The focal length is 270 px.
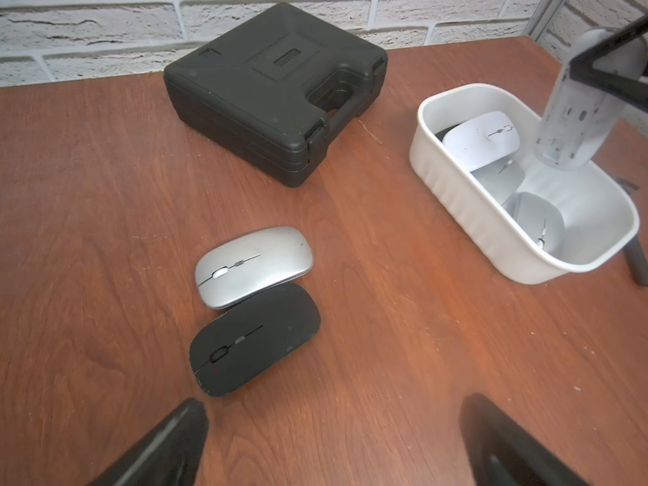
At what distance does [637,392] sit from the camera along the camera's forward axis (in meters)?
0.254

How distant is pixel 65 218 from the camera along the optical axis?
0.959 feet

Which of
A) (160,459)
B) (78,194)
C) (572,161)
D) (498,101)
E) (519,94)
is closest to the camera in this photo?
(160,459)

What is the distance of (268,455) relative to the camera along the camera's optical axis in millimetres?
209

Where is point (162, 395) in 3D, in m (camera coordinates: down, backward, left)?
(0.115, -0.224, 0.129)

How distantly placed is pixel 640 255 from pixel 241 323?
1.554 ft

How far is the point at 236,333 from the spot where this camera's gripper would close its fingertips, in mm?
153

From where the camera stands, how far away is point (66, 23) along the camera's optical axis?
0.363 metres

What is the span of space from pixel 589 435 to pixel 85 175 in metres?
0.567

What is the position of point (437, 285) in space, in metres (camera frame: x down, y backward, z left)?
(0.044, -0.290, -0.124)

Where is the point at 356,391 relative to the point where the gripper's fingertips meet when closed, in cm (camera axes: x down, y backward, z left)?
(6.8, -14.0, -2.4)

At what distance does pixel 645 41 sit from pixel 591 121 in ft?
0.185

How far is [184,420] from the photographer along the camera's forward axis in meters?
0.082

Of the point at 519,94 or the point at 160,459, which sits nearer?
the point at 160,459

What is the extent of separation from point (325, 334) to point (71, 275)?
0.796ft

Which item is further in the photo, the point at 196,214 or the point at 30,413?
the point at 196,214

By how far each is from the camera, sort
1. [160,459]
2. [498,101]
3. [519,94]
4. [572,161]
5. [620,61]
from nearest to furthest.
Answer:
1. [160,459]
2. [620,61]
3. [572,161]
4. [498,101]
5. [519,94]

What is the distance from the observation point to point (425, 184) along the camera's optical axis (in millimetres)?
349

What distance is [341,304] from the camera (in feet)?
0.888

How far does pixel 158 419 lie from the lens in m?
0.216

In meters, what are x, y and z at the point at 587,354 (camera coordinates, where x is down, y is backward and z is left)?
(0.109, -0.268, -0.275)

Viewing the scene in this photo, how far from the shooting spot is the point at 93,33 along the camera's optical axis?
0.377 m

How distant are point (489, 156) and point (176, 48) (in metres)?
0.465

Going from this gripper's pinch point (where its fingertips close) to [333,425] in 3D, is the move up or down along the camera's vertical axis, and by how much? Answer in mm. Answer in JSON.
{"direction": "down", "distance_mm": 88}

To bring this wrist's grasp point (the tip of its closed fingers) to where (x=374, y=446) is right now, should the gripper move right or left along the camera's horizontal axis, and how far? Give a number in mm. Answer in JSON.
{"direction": "right", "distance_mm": 37}

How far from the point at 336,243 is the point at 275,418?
165 mm
